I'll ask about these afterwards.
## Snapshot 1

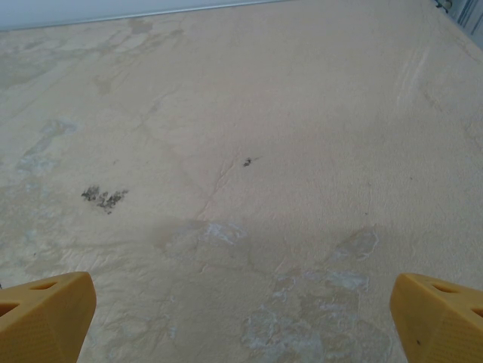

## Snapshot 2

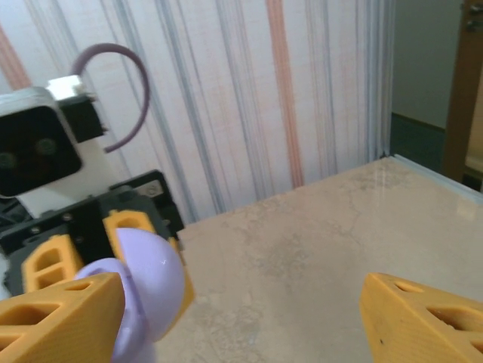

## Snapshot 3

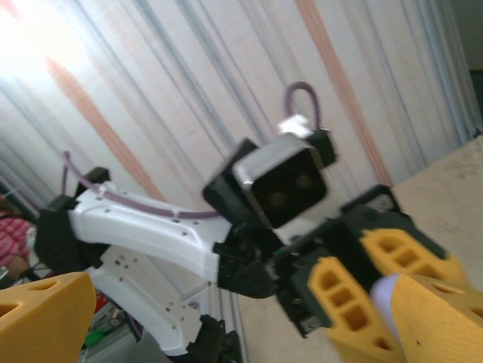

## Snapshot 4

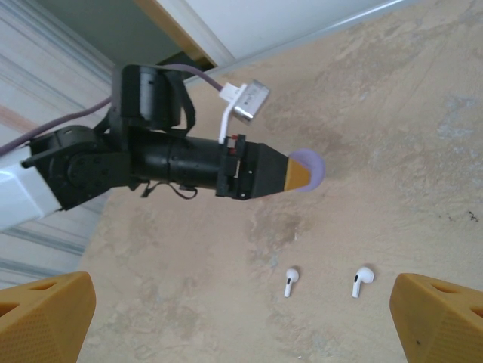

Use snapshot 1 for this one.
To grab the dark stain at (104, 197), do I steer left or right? left
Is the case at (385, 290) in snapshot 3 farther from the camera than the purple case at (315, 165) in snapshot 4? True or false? false
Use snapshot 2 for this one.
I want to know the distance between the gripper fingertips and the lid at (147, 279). 3.2 centimeters
